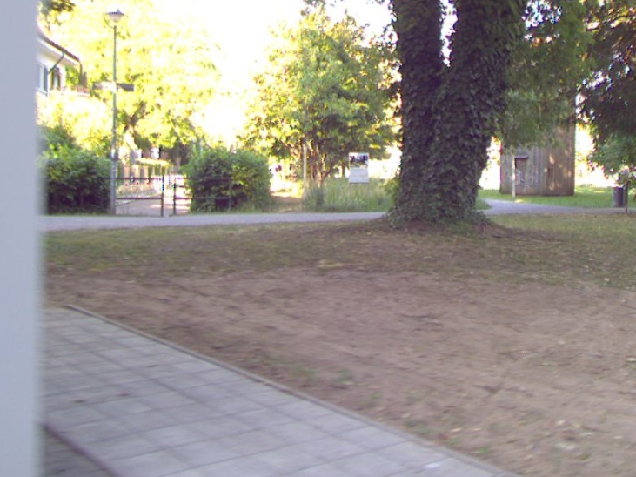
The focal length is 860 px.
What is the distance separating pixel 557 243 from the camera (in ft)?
41.1

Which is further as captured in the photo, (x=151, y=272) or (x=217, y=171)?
(x=217, y=171)

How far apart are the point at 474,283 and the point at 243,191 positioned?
1665 centimetres

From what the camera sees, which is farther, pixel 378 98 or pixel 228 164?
pixel 228 164

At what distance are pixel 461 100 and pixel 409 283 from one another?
4624 mm

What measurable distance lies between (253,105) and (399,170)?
93.4 feet

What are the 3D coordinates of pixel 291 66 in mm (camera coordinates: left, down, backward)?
(1301, -7924, -40825)

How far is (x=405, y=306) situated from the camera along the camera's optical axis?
8.32 metres

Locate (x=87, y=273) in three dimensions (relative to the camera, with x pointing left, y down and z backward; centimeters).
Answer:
(264, 38, -984)

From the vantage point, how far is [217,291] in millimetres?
8917

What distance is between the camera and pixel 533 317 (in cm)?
798

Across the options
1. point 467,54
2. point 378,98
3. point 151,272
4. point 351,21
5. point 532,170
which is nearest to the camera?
point 151,272

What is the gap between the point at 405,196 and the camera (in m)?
13.9

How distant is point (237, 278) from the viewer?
9.63 meters

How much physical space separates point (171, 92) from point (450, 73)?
5583 centimetres

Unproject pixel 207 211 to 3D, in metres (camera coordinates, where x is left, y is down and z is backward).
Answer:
(2.75, -0.66, -21.31)

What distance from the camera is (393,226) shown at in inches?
514

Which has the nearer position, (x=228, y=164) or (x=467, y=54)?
(x=467, y=54)

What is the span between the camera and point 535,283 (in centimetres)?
963

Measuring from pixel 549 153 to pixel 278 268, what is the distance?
41873mm

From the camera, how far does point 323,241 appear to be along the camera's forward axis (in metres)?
12.0

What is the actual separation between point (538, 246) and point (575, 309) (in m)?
3.76

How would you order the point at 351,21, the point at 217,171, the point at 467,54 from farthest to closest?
the point at 351,21 → the point at 217,171 → the point at 467,54
